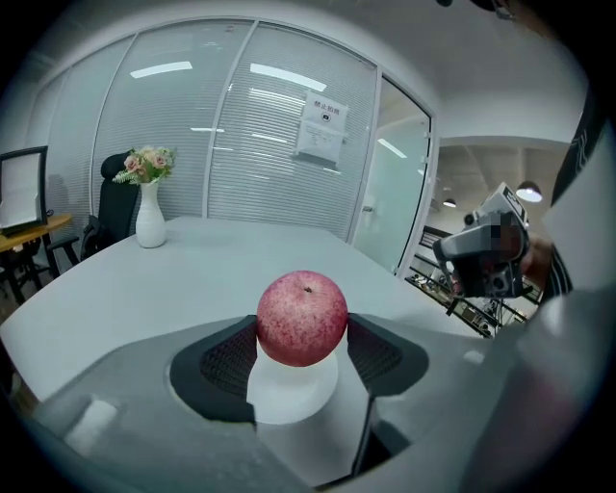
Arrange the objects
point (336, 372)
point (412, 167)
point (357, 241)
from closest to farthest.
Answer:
point (336, 372) < point (412, 167) < point (357, 241)

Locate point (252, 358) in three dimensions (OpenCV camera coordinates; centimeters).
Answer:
(-3.5, 7.5, 7.7)

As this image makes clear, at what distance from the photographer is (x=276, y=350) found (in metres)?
0.080

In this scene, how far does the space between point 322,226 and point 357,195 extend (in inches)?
15.19

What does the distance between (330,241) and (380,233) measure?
4.470 feet

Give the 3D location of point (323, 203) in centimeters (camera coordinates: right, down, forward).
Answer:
(12.6, -30.6, 105.0)

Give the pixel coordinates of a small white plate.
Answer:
(292, 393)

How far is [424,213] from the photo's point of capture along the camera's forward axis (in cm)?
141.9

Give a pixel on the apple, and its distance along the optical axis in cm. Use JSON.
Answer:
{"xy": [300, 317], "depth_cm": 8.2}

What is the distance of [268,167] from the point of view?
85.4 centimetres

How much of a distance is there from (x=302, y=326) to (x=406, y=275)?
7.017 ft

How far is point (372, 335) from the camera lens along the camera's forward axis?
0.063 metres

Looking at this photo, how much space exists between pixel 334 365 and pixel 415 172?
2.006m

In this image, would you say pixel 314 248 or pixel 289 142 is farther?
pixel 289 142

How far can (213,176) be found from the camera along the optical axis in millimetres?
767

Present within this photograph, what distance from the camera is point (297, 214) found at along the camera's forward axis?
1.017 meters

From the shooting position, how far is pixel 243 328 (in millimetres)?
70

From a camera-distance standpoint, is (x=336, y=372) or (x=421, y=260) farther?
(x=421, y=260)

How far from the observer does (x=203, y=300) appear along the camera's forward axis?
8.87 inches
